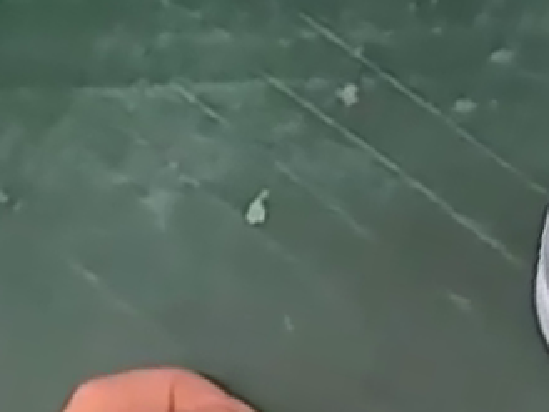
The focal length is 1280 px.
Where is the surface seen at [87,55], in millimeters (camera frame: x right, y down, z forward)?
(-47, -38, 341)

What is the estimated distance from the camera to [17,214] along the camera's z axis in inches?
13.13

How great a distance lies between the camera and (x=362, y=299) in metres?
0.314

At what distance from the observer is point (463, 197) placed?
316 mm

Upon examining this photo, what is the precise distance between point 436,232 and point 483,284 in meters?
0.017

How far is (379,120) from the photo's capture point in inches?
12.77

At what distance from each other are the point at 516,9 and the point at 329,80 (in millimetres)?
51

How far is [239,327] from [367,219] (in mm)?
41

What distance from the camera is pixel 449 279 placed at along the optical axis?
1.022 feet

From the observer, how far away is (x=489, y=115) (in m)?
0.321

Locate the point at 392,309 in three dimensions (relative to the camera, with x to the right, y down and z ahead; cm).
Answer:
(2.9, 2.5, 31.2)

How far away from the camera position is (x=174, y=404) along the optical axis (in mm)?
296

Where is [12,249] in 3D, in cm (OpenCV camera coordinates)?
(-6.4, 1.1, 33.1)

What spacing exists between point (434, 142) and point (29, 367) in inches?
4.46

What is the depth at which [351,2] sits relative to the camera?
1.093ft

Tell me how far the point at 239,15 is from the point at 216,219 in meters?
0.053

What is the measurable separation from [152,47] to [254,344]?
0.082 m

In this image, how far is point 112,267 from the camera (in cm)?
32.6
